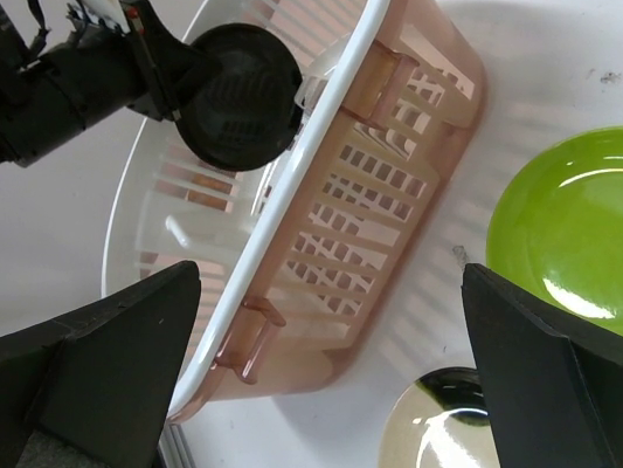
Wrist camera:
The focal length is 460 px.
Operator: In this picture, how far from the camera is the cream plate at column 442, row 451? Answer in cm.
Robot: roughly 32.5cm
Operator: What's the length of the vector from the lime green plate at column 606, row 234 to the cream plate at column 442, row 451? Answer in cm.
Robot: roughly 18.6cm
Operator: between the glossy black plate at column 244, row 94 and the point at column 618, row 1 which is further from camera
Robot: the glossy black plate at column 244, row 94
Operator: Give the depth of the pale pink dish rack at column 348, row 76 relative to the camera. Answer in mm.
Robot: roughly 256mm
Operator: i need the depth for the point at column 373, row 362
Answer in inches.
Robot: roughly 15.7in
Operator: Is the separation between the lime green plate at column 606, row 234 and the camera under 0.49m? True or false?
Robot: true
